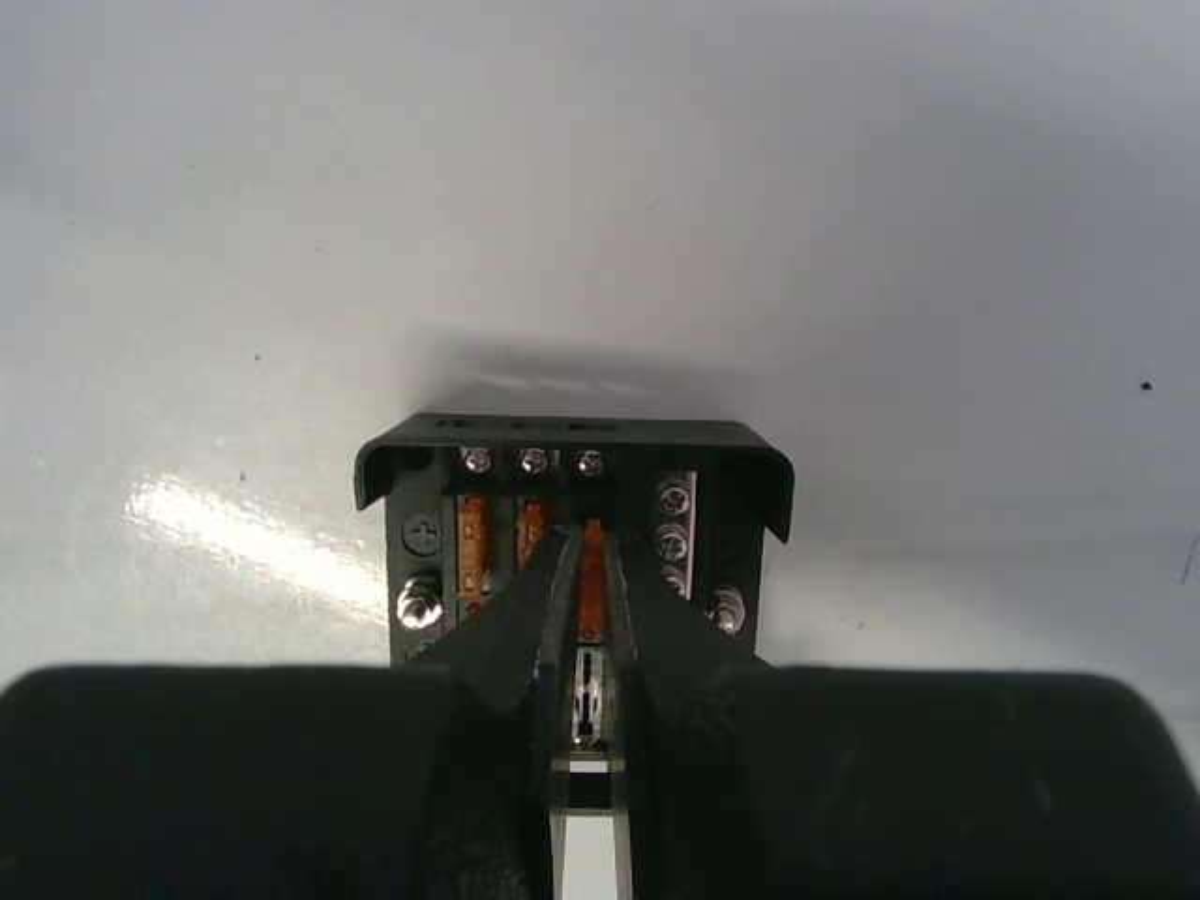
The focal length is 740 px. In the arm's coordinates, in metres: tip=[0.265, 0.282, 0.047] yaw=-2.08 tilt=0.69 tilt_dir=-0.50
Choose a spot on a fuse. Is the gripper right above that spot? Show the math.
Fuse: pixel (473, 533)
Spot straight below the gripper: (582, 513)
Gap right in the picture ≈ -0.024 m
Gap up in the picture ≈ -0.002 m
Picture right, in the arm's axes = (cos(yaw), sin(yaw)) = (cos(-2.08), sin(-2.08)) = (-0.487, -0.873)
Picture up, in the arm's axes = (-sin(yaw), cos(yaw)) = (0.873, -0.487)
Move = gap right · picture right + gap up · picture up = -0.024 · (-0.487, -0.873) + (-0.002) · (0.873, -0.487) = (0.010, 0.022) m
Target = tip + move = (0.265, 0.282) + (0.010, 0.022) = (0.275, 0.304) m
Length of the move = √(0.010² + 0.022²) = 0.024 m
Lined up (within 0.02 m)? 0.024 ≥ 0.02, so no
